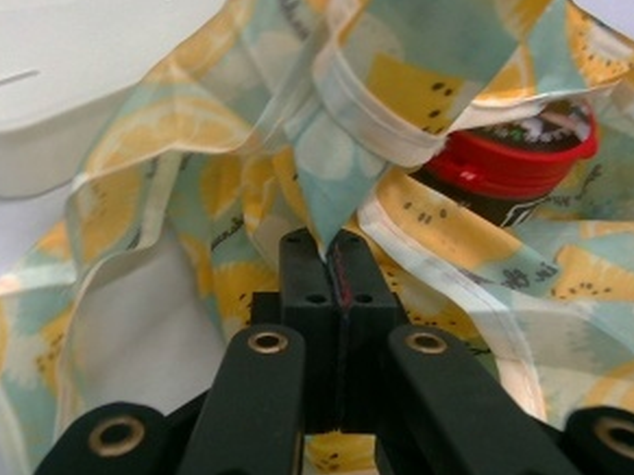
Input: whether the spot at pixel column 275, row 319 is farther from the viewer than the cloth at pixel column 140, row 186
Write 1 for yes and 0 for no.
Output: 0
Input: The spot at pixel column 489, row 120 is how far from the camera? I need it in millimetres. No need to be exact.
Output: 145 mm.
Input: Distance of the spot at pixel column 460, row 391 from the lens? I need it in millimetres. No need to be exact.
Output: 63 mm.
